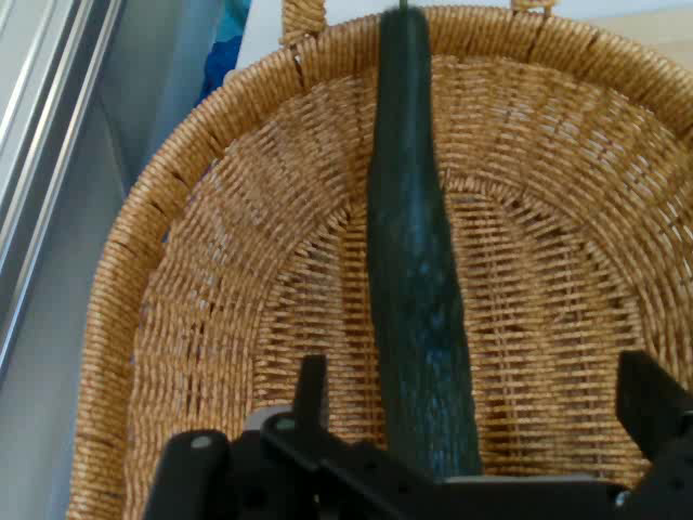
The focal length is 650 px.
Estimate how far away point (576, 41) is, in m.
0.257
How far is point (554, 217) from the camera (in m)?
0.300
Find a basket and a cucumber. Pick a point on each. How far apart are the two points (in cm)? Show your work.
Basket: at (207, 324), depth ≈ 28.6 cm
Cucumber: at (417, 271), depth ≈ 24.3 cm
Difference across the image ≈ 9.0 cm
Depth difference = 28.6 - 24.3 = 4.3 cm
Straight-line distance = √(difference across the image² + depth difference²) = √(9.0² + 4.3²) = 10.0 cm
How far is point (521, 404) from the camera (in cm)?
28.0
